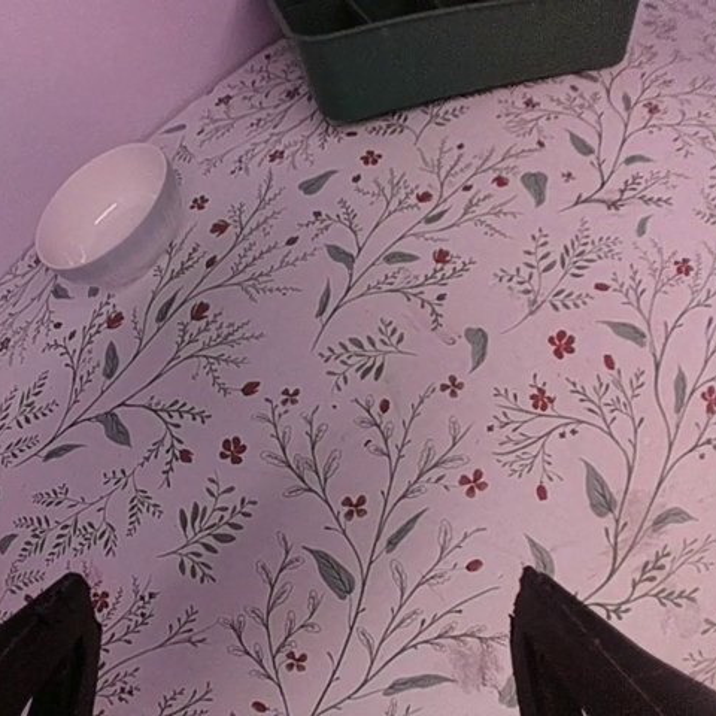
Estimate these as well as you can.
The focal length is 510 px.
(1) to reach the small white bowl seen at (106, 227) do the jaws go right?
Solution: No
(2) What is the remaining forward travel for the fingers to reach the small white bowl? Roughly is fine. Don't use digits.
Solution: Three hundred twenty-three millimetres
